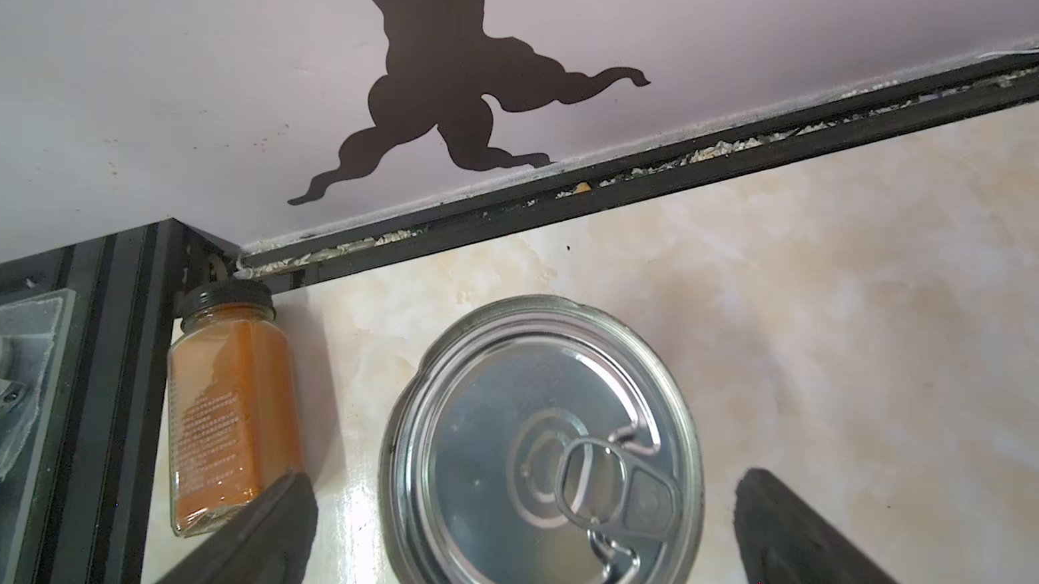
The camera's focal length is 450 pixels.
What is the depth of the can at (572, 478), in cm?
11.7
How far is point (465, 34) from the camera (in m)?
0.230
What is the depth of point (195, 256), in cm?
31.0
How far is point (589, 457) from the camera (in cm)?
11.6
